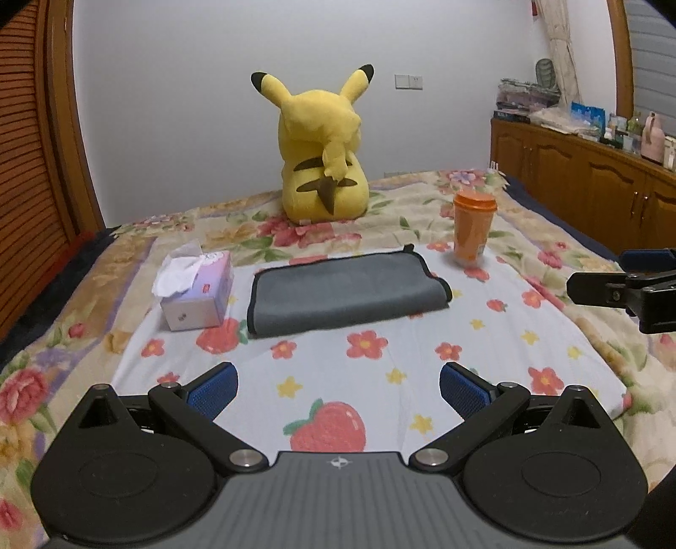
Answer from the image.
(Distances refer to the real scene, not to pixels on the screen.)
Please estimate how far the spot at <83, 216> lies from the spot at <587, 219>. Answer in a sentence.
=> As the crow flies, the spot at <83, 216> to the spot at <587, 219> is 263 cm.
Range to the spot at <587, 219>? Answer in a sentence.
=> The estimated depth of the spot at <587, 219> from the camera is 112 cm.
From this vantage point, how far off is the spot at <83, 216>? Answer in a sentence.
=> The camera sees the spot at <83, 216> at a depth of 129 cm.
